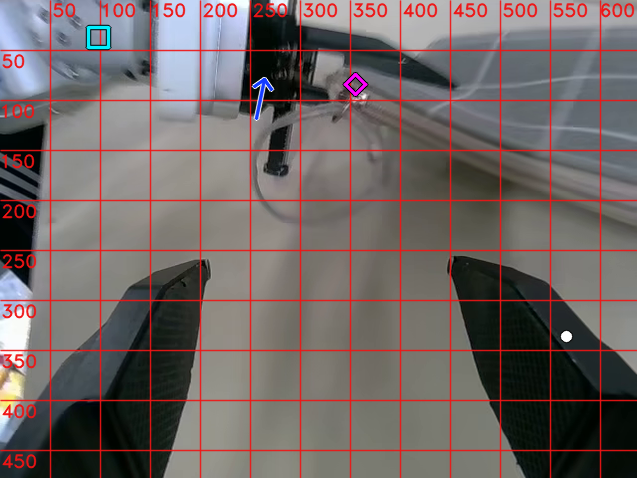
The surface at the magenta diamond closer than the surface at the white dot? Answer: no
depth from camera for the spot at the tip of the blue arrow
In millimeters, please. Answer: 162 mm
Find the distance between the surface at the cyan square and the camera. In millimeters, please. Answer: 166 mm
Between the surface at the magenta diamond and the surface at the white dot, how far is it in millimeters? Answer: 139 mm
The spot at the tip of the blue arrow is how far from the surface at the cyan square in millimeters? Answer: 75 mm
